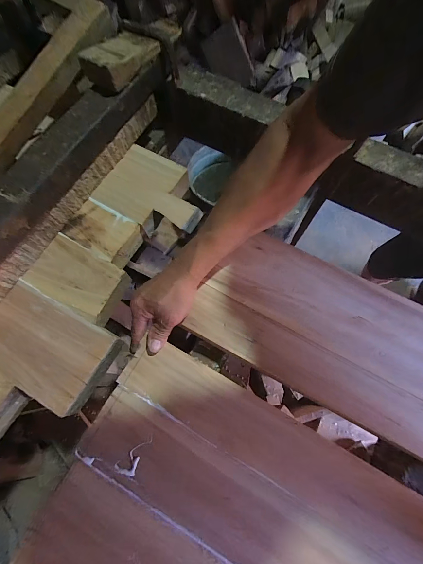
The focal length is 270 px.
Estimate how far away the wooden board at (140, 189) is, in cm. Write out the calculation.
Edges: (109, 173), (201, 219)
Actual size ~ 18.1 cm
Size in the image = sqrt((201 - 109)**2 + (219 - 173)**2) = 103 px
Depth = focal length * actual size / size in the image = 270 * 18.1 / 103 = 47.4 cm
